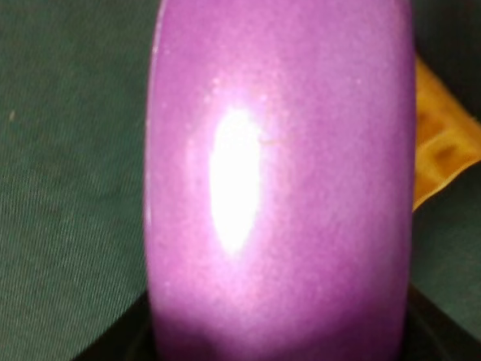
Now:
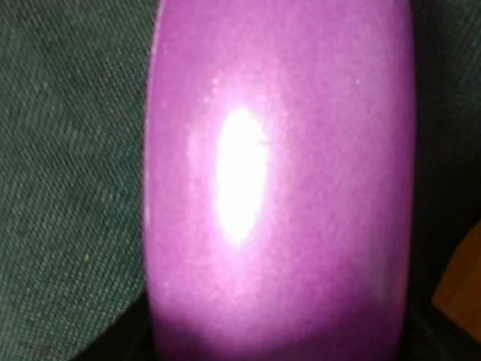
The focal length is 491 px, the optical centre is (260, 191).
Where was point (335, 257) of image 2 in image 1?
moved
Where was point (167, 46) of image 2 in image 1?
moved
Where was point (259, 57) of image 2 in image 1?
moved
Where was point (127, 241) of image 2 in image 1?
hidden
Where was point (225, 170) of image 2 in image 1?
moved
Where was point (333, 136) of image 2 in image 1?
moved
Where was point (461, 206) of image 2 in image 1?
hidden
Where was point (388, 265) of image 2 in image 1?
moved
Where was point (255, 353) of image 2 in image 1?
moved
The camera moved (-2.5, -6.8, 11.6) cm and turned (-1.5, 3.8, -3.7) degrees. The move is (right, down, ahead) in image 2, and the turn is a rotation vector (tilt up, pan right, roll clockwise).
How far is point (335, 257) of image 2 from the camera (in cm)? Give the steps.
Same point in image 1: it moved, so can't triangulate
Depth by eye ≈ 7.8 cm
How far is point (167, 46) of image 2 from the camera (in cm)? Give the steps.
Same point in image 1: it moved, so can't triangulate
Depth by eye ≈ 8.1 cm
